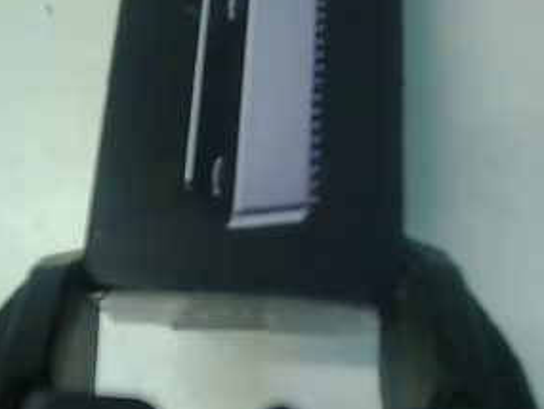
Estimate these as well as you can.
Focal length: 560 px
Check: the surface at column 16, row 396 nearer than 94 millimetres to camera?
yes
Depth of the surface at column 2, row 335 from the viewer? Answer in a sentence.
In camera coordinates, the surface at column 2, row 335 has a depth of 79 millimetres.
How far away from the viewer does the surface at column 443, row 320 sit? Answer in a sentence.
From the lens, the surface at column 443, row 320 is about 85 millimetres away.
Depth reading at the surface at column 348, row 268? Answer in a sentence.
The picture puts the surface at column 348, row 268 at a depth of 100 millimetres.
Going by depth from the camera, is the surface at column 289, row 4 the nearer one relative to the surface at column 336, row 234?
no
